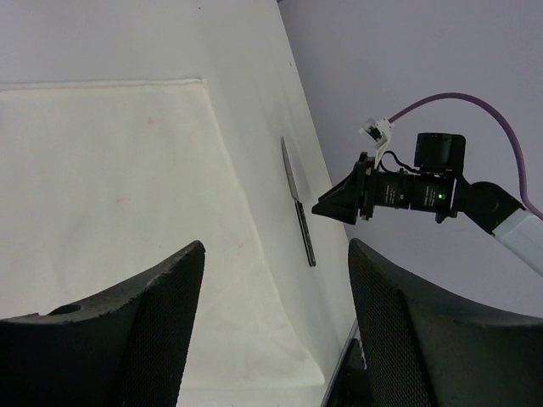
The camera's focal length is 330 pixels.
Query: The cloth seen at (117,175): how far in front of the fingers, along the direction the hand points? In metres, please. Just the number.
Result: 0.129
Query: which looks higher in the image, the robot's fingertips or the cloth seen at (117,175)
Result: the cloth seen at (117,175)
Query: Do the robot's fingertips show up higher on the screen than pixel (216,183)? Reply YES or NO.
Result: NO
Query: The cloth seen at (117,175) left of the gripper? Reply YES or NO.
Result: YES
